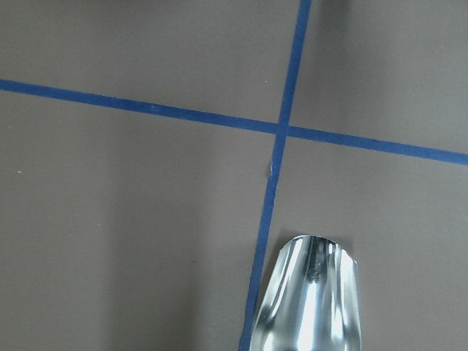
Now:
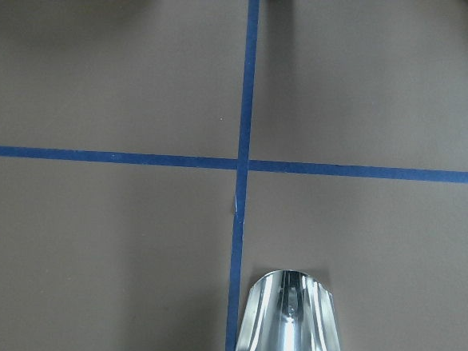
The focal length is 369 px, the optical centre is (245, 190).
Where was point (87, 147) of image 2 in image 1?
[126, 95]
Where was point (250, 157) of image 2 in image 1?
[290, 123]
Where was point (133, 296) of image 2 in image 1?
[162, 247]
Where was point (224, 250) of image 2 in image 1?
[255, 211]
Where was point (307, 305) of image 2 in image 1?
[332, 270]
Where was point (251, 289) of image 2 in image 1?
[280, 251]
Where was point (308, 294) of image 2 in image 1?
[334, 260]
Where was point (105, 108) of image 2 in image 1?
[147, 56]
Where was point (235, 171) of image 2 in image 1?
[273, 135]
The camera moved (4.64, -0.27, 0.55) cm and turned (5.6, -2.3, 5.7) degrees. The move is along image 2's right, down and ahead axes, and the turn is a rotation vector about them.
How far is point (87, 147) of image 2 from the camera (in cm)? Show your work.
Match in image 1: (126, 95)
Lens distortion: small
Corrected for the turn = (126, 95) rotated by (-5.6, 2.3, -5.7) degrees = (137, 145)
Shift in x = 137 - 87 = 50 px
Pixels from centre = 137 - 245 = -108 px
Depth = (focal length * move right - pixels from centre * move ahead) / shift = (369 * 4.64 - (-108) * 0.55) / 50 = (1712.16 - (-59.4)) / 50 = 1771.56 / 50 = 35.4 cm
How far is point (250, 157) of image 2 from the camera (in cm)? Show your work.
Match in image 1: (290, 123)
Lens distortion: small
Corrected for the turn = (290, 123) rotated by (-5.6, 2.3, -5.7) degrees = (299, 155)
Shift in x = 299 - 250 = 49 px
Pixels from centre = 299 - 245 = 54 px
Depth = (focal length * move right - pixels from centre * move ahead) / shift = (369 * 4.64 - 54 * 0.55) / 49 = (1712.16 - 29.7) / 49 = 1682.46 / 49 = 34.3 cm
